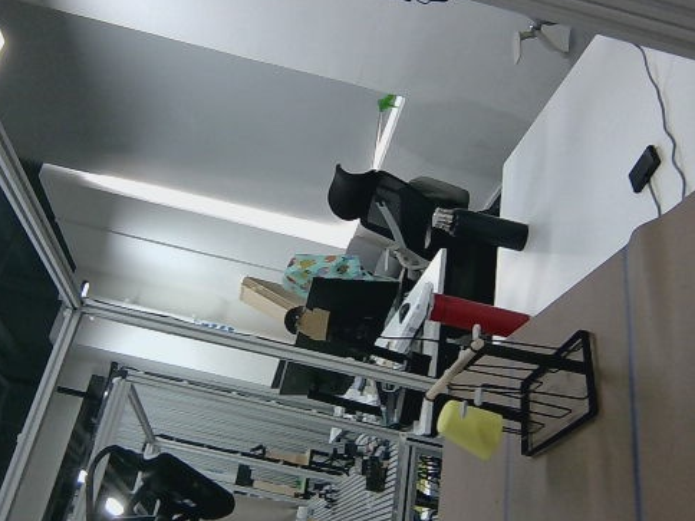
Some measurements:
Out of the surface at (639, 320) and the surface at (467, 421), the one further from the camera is the surface at (467, 421).
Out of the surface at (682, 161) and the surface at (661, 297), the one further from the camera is the surface at (682, 161).
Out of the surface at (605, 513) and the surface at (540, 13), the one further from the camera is the surface at (605, 513).
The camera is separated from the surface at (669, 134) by 109.1 cm.
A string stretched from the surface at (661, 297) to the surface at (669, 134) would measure 38.6 cm.
